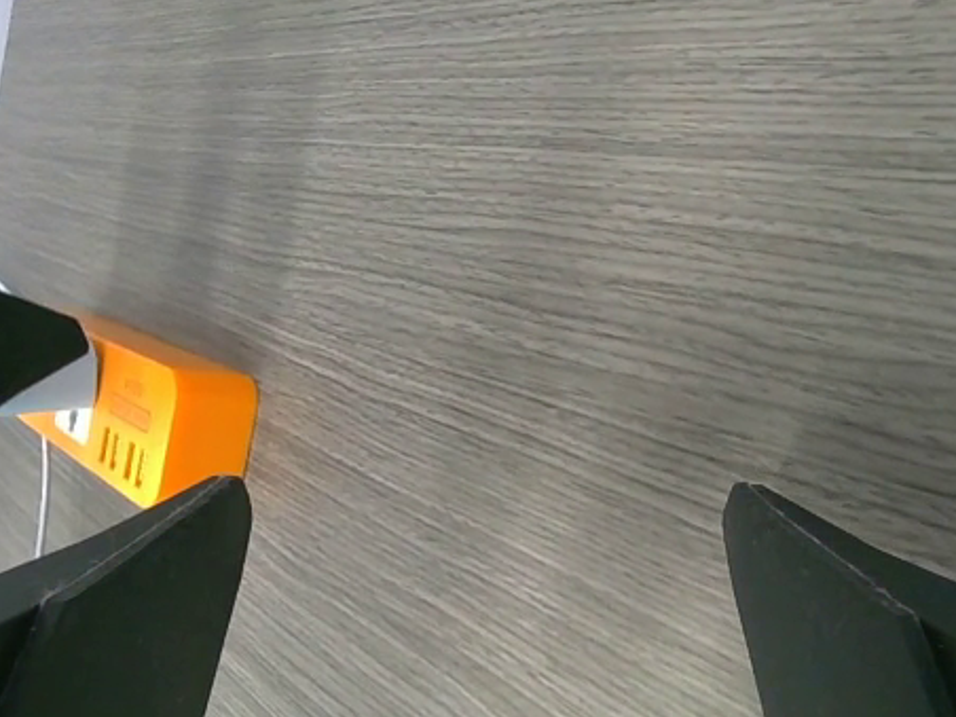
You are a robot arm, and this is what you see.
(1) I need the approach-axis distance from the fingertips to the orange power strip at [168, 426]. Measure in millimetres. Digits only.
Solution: 83
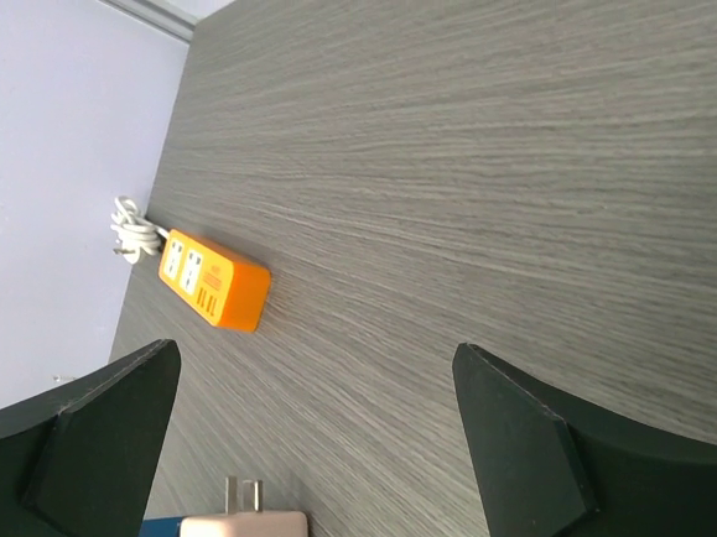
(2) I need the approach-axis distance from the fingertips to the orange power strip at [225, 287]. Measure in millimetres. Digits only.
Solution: 142
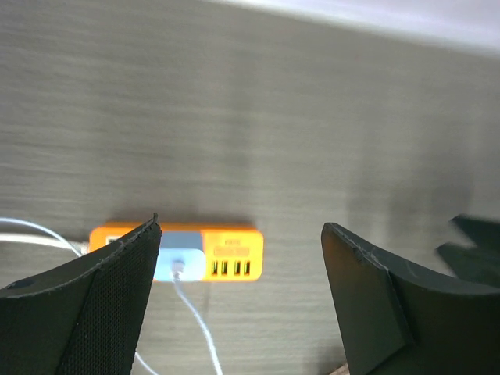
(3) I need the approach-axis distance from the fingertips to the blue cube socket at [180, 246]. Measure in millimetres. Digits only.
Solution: 43
